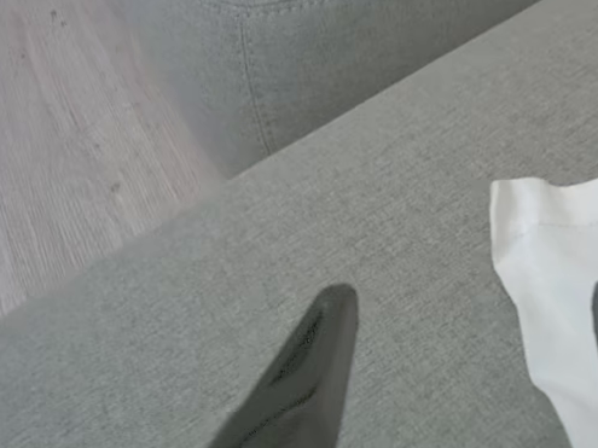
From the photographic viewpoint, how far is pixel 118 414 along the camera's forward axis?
195 millimetres

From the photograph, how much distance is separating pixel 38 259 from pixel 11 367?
21.69 inches

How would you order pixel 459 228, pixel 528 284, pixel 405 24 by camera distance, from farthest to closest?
pixel 405 24 → pixel 459 228 → pixel 528 284

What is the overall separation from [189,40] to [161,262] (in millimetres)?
188

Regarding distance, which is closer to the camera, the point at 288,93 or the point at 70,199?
the point at 288,93

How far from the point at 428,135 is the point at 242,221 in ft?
0.244

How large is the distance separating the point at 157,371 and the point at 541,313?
11.9 centimetres

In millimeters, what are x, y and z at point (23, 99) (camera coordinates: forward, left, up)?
(889, 343, 159)

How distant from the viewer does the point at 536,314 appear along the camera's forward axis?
156mm

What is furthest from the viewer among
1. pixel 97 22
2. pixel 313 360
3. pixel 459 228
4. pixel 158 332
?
pixel 97 22

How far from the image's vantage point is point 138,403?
0.194 metres

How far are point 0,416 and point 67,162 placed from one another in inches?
24.89

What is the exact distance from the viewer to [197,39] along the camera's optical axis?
37.0 cm

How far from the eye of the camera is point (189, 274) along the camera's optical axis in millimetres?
219

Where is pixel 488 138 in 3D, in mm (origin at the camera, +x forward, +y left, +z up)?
(203, -66, 31)

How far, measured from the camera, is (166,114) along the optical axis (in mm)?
794

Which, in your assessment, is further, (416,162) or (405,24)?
(405,24)

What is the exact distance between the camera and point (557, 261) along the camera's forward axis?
160 millimetres

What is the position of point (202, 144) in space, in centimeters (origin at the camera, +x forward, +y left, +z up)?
(44.4, 6.3, 5.5)

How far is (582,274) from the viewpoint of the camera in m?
0.155

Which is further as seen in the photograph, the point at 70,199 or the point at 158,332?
the point at 70,199

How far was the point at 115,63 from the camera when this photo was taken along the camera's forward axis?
87.3 cm

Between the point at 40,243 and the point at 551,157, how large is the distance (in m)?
0.677
